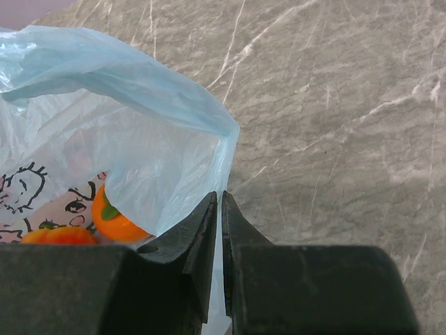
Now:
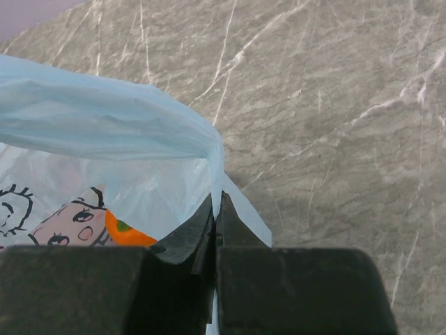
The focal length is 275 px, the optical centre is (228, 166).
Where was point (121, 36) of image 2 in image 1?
[130, 27]
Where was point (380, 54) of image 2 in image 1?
[392, 50]
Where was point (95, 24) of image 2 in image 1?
[105, 15]
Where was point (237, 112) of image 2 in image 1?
[243, 105]
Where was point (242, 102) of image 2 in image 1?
[247, 96]
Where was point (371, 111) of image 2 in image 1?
[381, 108]
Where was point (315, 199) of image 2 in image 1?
[318, 197]
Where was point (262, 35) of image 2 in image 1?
[272, 28]
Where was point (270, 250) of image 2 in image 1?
on the gripper
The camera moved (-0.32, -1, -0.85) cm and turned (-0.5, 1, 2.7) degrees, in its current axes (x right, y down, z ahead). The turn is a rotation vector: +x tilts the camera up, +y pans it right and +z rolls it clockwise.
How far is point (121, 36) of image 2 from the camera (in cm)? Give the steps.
Match in image 1: (130, 27)
Lens distortion: small
Without the rotation = (130, 27) rotated by (0.5, -1, -2.7) degrees = (118, 28)
Disparity in y = 28 - 36 = -8 px, too small to triangulate
Depth ≈ 48.7 cm
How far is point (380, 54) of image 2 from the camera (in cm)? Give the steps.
Match in image 1: (392, 50)
Lens distortion: small
Without the rotation = (392, 50) rotated by (0.5, -1, -2.7) degrees = (381, 41)
Disparity in y = 41 - 54 = -13 px
Pixels from centre = 41 - 166 = -125 px
Depth = (focal length · move down - pixels from centre · move ahead) / disparity = (275 · (-1) - (-125) · (-0.85)) / (-13) = (-275 - 106.25) / (-13) = -381.25 / (-13) = 29.3 cm
